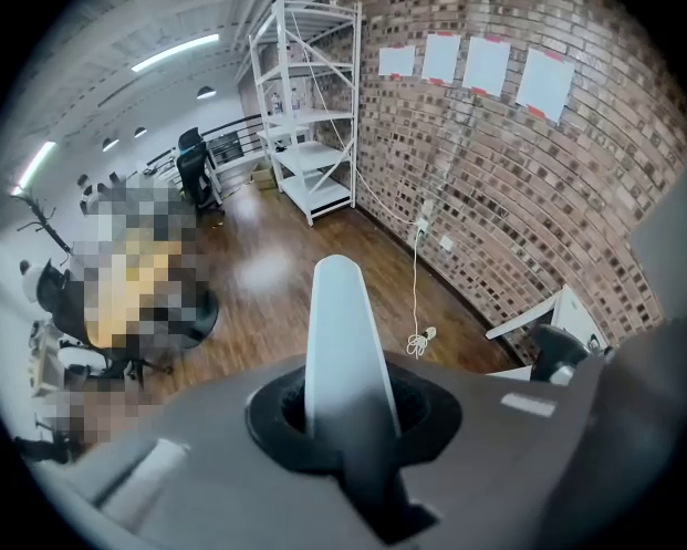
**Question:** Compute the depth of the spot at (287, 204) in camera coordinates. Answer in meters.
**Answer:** About 1.99 m.

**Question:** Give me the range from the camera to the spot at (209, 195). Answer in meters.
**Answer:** About 1.65 m.

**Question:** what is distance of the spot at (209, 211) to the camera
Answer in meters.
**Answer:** About 1.98 m.

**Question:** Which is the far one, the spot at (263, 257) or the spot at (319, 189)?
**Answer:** The spot at (319, 189).

